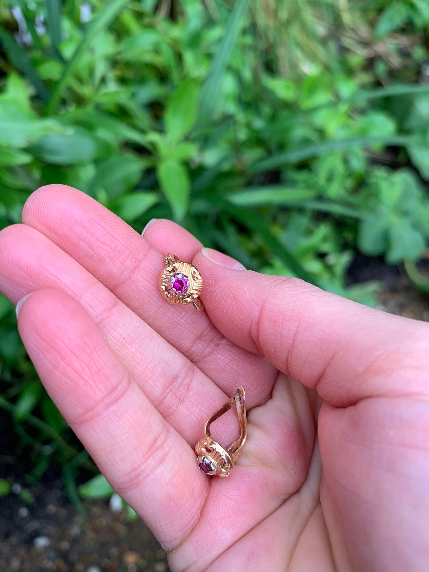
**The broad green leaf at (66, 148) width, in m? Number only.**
0.021

